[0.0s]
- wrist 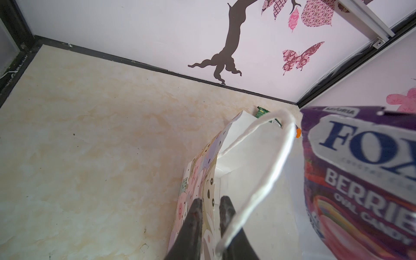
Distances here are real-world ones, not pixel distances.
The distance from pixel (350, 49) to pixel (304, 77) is 20.2 cm.
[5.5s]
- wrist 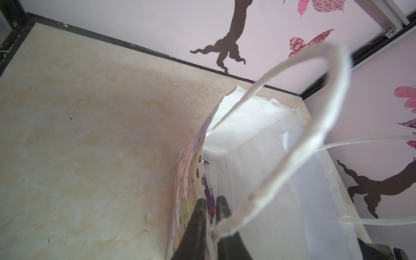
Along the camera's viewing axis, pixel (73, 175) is 27.8 cm out.
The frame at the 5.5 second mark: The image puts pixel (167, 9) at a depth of 43.8 cm.
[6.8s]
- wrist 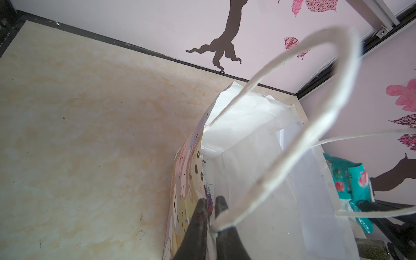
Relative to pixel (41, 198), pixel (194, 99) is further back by 25.2 cm.
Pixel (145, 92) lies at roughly 42.6 cm from the camera.
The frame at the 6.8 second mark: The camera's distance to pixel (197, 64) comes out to 62.3 cm.
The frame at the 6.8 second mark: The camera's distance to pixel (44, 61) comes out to 34.4 cm.
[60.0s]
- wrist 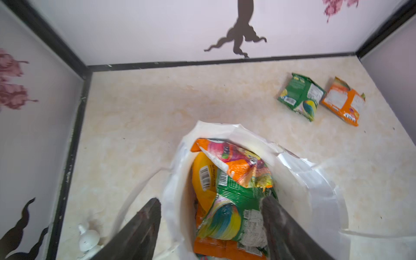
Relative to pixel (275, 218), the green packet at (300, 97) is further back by 43.1 cm.
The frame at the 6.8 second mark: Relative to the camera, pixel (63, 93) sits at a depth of 33.1 cm.
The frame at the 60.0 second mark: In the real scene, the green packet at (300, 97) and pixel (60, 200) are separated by 79.9 cm, point to point.
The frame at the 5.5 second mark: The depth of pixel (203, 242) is 6.5 cm.
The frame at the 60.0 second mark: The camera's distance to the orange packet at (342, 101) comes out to 51.3 cm.
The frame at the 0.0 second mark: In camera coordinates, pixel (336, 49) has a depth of 67.1 cm.
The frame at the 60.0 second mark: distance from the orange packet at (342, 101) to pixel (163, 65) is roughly 66.9 cm
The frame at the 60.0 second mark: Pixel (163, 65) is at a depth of 57.3 cm.
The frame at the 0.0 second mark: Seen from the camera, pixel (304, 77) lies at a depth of 77.9 cm.
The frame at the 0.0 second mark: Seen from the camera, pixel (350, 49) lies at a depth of 68.2 cm.
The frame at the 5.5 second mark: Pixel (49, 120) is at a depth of 30.0 cm.
